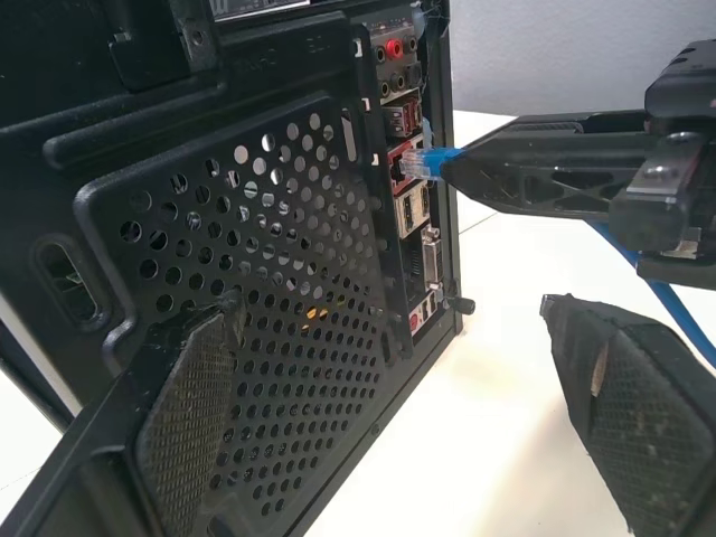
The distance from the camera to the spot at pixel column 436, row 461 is 8.4 inches.
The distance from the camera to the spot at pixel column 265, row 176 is 5.3 inches.
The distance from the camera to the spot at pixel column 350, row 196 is 6.7 inches.
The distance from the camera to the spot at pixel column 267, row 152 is 5.2 inches.
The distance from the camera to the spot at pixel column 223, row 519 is 5.9 inches.
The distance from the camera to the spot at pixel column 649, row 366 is 2.5 inches.
